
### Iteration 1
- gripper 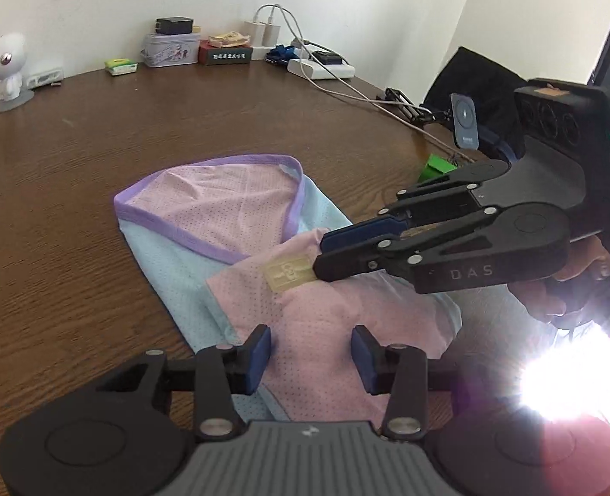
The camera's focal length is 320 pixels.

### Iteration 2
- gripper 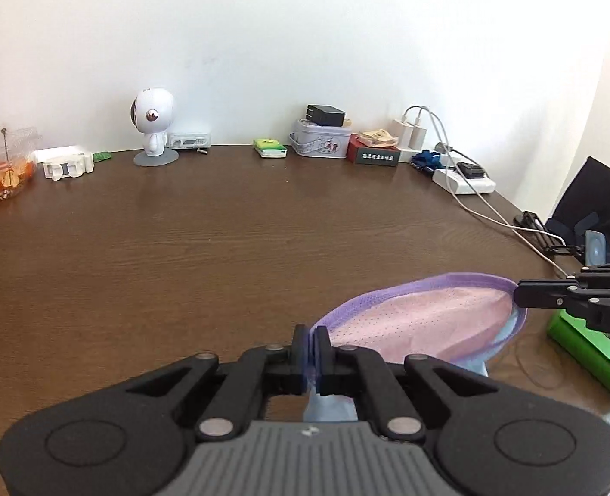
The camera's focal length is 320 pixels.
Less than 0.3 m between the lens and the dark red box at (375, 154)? no
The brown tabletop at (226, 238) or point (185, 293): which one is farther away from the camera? the brown tabletop at (226, 238)
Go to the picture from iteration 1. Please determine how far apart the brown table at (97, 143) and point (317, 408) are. about 0.337 m
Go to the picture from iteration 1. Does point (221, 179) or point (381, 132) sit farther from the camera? point (381, 132)
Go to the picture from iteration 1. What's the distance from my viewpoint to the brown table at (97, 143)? about 0.287 m
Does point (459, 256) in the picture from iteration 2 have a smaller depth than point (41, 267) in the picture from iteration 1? no
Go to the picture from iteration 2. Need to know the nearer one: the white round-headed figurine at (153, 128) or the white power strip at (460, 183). the white round-headed figurine
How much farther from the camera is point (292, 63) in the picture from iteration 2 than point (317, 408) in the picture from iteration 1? 0.429 m
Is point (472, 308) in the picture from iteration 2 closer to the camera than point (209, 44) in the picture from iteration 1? yes
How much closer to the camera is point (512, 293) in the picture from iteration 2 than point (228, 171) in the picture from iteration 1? 0.083 m
